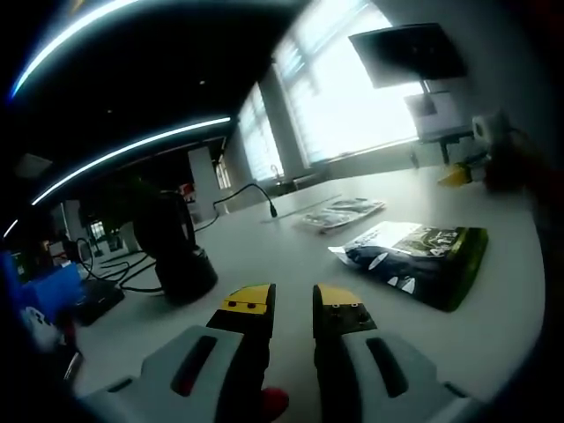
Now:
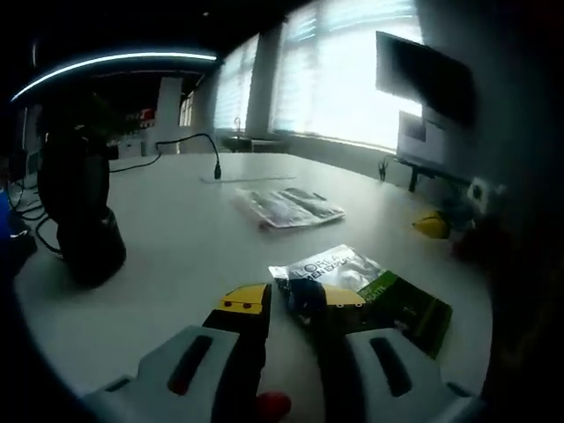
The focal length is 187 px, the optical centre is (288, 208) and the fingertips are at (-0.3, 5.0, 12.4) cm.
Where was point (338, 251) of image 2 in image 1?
[379, 225]
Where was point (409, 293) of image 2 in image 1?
[443, 231]
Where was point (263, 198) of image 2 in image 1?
[316, 216]
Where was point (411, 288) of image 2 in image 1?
[444, 227]
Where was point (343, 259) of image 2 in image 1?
[383, 228]
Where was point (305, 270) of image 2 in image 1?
[356, 243]
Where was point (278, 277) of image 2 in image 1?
[337, 252]
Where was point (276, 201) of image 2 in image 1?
[327, 213]
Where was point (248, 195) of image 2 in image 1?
[304, 217]
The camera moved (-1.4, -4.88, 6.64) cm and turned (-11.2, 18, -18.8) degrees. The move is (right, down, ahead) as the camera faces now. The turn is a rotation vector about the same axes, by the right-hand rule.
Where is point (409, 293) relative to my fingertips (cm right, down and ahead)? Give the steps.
Same point in image 1: (443, 231)
Lens distortion: large, but it has little effect on this depth
With the camera's turn undone = (443, 231) rotated by (11.2, -18, 18.8) degrees = (354, 225)
Shift in y = 225 - 293 = -68 px
Pixels from centre = 225 - 208 = 17 px
Depth = (focal length * move down - pixels from centre * move ahead) / shift = (187 * (-4.88) - 17 * 6.64) / (-68) = (-912.56 - 112.88) / (-68) = -1025.44 / (-68) = 15.1 cm
Right of the camera ~ 12.8 cm
Down from the camera ~ 9.1 cm
Offset = (right, down, depth) - fingertips = (12.8, 9.1, 15.1) - (-0.3, 5.0, 12.4) = (13.1, 4.1, 2.7) cm
Between the fingers? no
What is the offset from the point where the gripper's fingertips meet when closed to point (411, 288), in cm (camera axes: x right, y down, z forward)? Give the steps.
Same point in image 1: (444, 227)
Lens distortion: large, but it has little effect on this depth
With the camera's turn undone = (444, 227) rotated by (11.2, -18, 18.8) degrees = (356, 222)
Shift in y = 222 - 288 = -66 px
Pixels from centre = 222 - 208 = 14 px
Depth = (focal length * move down - pixels from centre * move ahead) / shift = (187 * (-4.88) - 14 * 6.64) / (-66) = (-912.56 - 92.96) / (-66) = -1005.52 / (-66) = 15.2 cm
Right of the camera ~ 13.1 cm
Down from the camera ~ 8.5 cm
Offset = (right, down, depth) - fingertips = (13.1, 8.5, 15.2) - (-0.3, 5.0, 12.4) = (13.4, 3.5, 2.8) cm
Between the fingers? no
